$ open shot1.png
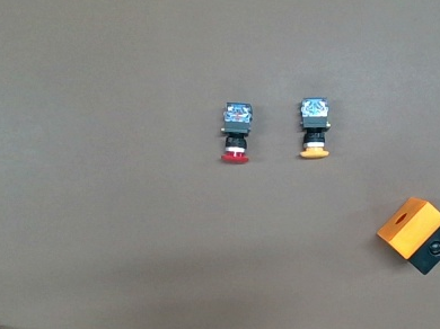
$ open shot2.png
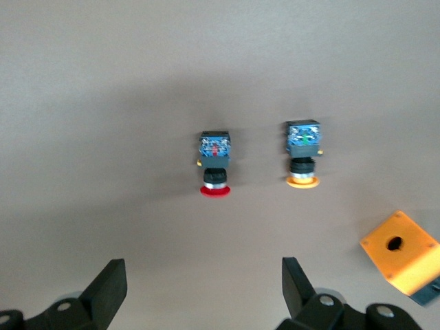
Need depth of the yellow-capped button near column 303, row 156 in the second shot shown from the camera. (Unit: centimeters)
30.5 cm or so.

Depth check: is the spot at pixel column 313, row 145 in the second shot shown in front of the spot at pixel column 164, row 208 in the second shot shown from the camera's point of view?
yes

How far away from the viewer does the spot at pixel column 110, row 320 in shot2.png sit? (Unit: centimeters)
About 12.6 cm from the camera.

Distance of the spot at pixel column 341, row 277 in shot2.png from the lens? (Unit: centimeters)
It's about 40.5 cm away.

